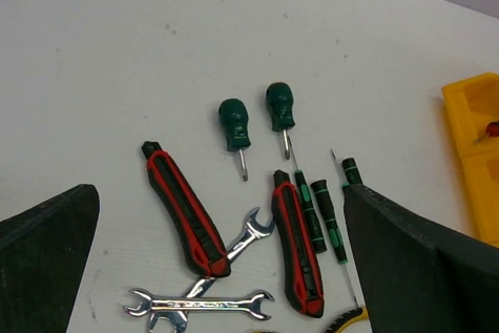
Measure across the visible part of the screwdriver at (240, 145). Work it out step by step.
Physical size: about 8.5 cm
Edge pixels: (228, 98), (247, 171)
Apparent size = sqrt((247 - 228)^2 + (171 - 98)^2) = 75 px
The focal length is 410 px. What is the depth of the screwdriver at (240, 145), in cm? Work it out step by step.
Depth = focal length * physical size / apparent size = 410 * 8.5 / 75 = 46.5 cm
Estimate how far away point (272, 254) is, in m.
0.438
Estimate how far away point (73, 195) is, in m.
0.129
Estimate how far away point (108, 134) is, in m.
0.431
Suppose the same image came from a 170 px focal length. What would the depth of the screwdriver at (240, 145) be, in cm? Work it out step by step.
Depth = focal length * physical size / apparent size = 170 * 8.5 / 75 = 19.3 cm
